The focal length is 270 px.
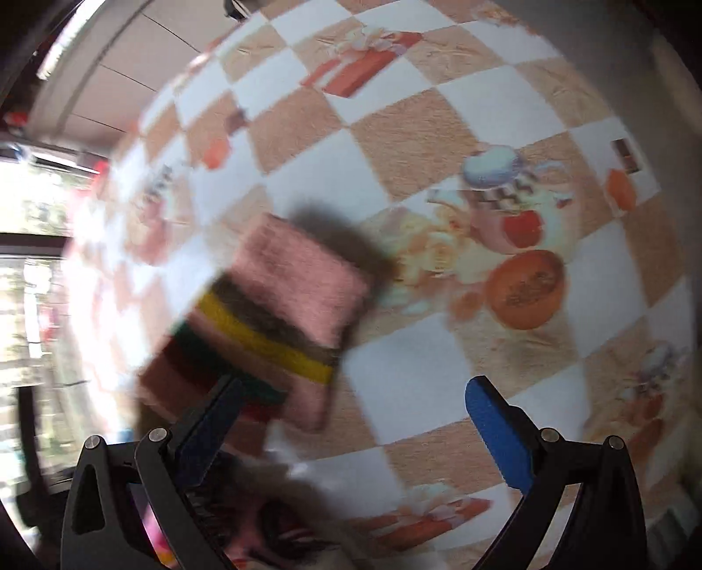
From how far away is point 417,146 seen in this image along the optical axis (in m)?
0.127

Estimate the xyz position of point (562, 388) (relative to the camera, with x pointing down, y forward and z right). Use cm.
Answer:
(4.8, 10.9, 11.3)

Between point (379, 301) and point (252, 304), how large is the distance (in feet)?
0.233

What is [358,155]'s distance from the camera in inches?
5.38

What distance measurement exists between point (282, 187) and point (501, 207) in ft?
0.412

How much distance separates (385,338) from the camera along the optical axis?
0.138 m

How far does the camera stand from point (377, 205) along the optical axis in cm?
13.6

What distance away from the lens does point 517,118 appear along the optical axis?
0.107 metres

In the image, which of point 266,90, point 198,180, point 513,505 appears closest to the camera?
point 513,505

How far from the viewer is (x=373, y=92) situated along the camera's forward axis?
0.131 metres

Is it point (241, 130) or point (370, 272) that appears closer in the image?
point (370, 272)

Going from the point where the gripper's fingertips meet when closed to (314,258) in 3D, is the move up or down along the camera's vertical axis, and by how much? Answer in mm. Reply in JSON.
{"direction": "up", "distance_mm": 58}

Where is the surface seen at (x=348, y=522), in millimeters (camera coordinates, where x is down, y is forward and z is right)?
(166, 150, -4)

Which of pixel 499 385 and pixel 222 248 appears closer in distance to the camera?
pixel 499 385

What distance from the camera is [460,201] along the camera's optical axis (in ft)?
0.403

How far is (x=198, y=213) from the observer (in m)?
0.174

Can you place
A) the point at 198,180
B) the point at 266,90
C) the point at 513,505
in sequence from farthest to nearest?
the point at 198,180 > the point at 266,90 > the point at 513,505

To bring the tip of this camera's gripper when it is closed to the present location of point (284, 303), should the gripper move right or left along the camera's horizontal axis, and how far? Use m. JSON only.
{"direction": "left", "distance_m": 0.038}

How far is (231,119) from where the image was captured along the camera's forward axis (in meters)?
0.163

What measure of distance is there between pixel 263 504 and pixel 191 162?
29.1 centimetres

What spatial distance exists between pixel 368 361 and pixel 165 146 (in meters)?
0.274

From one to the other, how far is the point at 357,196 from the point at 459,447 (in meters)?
0.151

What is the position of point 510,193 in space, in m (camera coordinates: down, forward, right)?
(-0.055, 0.114, 0.080)

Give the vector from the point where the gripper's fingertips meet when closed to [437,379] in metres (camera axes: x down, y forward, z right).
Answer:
(0.005, 0.001, 0.042)

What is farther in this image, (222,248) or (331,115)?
(222,248)

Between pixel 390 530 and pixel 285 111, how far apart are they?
30.5 cm

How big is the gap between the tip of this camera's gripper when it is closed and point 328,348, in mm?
24
